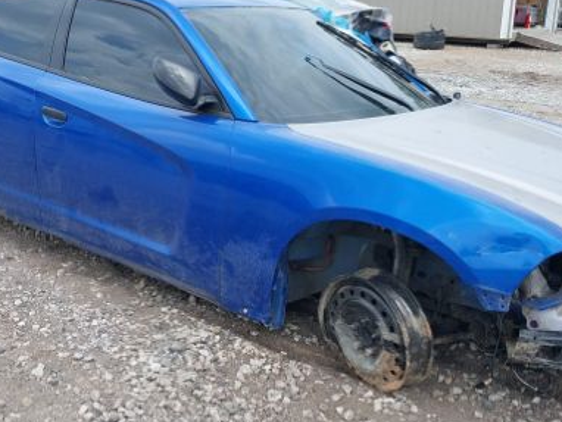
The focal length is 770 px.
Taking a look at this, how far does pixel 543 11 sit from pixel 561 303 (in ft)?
69.5

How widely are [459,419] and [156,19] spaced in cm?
221

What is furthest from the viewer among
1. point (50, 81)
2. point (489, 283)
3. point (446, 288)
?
point (50, 81)

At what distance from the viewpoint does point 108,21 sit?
3762mm

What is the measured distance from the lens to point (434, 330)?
3.33 meters

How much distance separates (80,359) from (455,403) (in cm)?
161

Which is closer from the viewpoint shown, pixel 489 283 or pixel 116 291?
pixel 489 283

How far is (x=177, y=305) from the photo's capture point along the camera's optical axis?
3905 mm

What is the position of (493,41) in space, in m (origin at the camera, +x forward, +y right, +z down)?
(19.04, 5.22, -4.16)

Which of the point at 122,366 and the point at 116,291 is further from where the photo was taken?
the point at 116,291

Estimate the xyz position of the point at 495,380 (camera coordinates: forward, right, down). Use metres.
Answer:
(3.38, 0.92, 0.73)

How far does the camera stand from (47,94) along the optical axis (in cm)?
377

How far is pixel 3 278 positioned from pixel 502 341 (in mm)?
2607

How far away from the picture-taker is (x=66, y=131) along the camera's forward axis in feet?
12.2

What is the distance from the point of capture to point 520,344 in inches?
111

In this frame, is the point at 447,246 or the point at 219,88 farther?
the point at 219,88

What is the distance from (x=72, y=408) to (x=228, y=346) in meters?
0.78

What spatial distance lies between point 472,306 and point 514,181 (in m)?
0.50

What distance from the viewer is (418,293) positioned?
10.9 ft

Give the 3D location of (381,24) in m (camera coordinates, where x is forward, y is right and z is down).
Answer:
(12.54, 1.64, -3.04)

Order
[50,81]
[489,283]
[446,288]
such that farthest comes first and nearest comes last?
1. [50,81]
2. [446,288]
3. [489,283]

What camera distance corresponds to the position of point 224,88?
3330 mm

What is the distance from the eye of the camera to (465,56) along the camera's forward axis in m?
17.0
